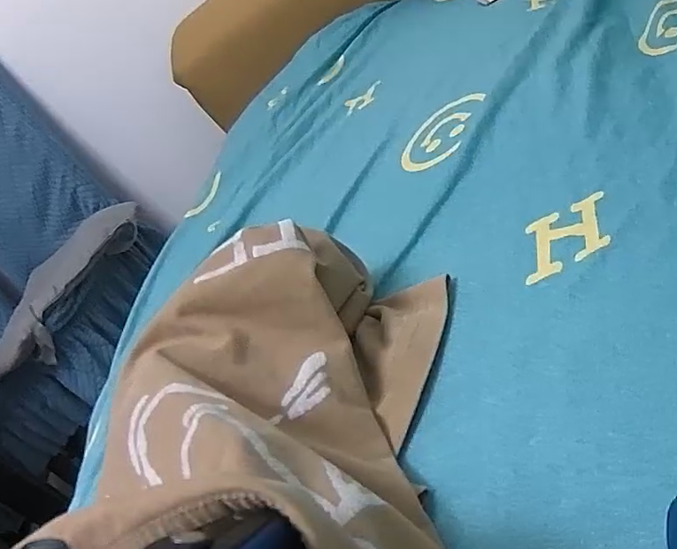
1. Please tell me the depth of point (x=640, y=224) as seen from the camera. Report lengths in m.
Approx. 0.266 metres.
2. Which is more close to camera, point (x=635, y=225) or point (x=17, y=371)?
Point (x=635, y=225).
3. which one closer to camera, point (x=39, y=156) or point (x=503, y=179)?
Point (x=503, y=179).
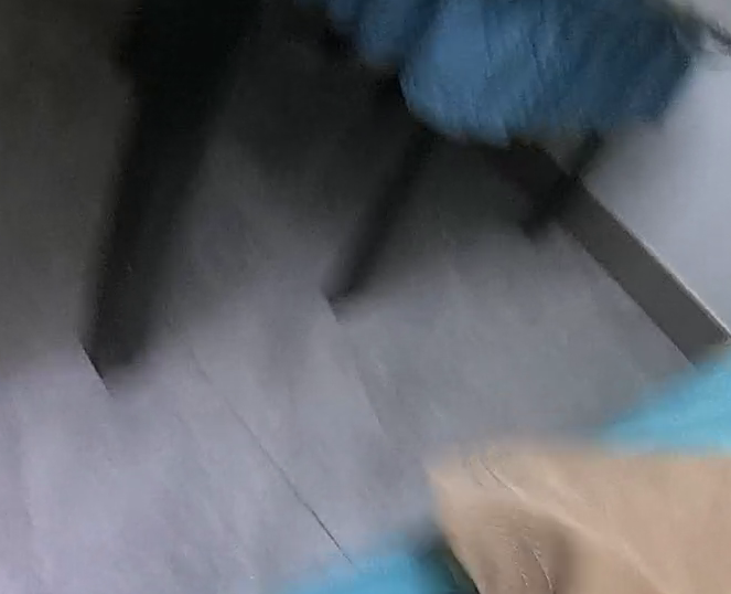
4. Please tell me the depth of point (x=18, y=573) as seen from the camera. Report lengths in m.
Approx. 0.508 metres.
5. Which is more close to camera, point (x=365, y=254) or point (x=169, y=381)?
Point (x=169, y=381).
6. which one closer to camera, point (x=160, y=540) or point (x=692, y=577)?
Point (x=692, y=577).
